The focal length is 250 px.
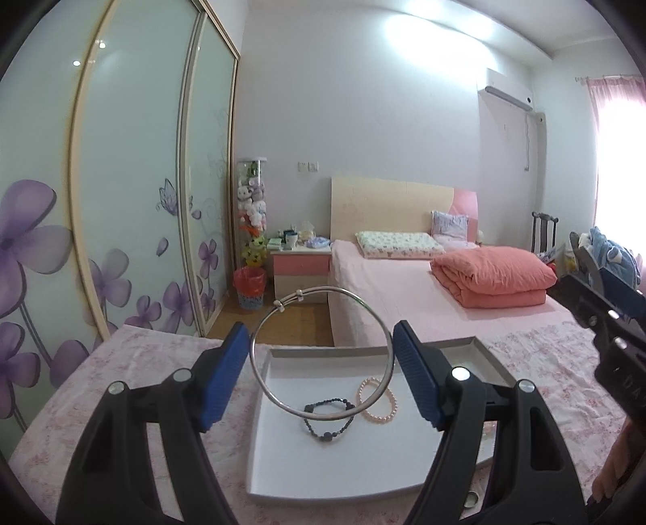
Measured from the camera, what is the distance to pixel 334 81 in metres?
1.750

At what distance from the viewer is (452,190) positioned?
203.2 cm

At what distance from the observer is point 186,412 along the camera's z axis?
5.4 cm

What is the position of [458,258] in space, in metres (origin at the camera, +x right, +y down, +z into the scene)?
(0.745, -0.027, 1.214)

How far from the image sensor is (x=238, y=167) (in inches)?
72.04

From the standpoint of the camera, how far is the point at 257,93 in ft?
5.750

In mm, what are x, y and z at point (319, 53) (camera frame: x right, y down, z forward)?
(-24, -1902, 1649)

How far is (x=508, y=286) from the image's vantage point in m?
0.985

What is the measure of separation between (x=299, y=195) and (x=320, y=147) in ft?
1.479

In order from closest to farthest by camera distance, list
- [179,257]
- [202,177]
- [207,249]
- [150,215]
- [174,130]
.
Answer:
[150,215] → [174,130] → [179,257] → [202,177] → [207,249]

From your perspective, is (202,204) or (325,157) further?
(325,157)

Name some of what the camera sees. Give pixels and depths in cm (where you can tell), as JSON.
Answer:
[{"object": "grey jewelry tray", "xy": [347, 495]}, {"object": "black bead bracelet", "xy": [329, 420]}, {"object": "sliding flowered wardrobe", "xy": [121, 202], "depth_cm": 71.3}, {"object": "pink pearl bracelet", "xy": [388, 412]}, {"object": "small ring", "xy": [470, 501]}, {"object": "pink floral cloth", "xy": [143, 359], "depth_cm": 29.2}]

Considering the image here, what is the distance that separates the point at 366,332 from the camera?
91.5 centimetres

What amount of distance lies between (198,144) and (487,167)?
2.607 metres

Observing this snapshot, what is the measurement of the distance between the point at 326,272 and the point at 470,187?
168.1cm

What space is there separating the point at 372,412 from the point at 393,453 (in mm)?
62

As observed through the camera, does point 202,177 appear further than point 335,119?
No

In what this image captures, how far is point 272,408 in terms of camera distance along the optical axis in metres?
0.249
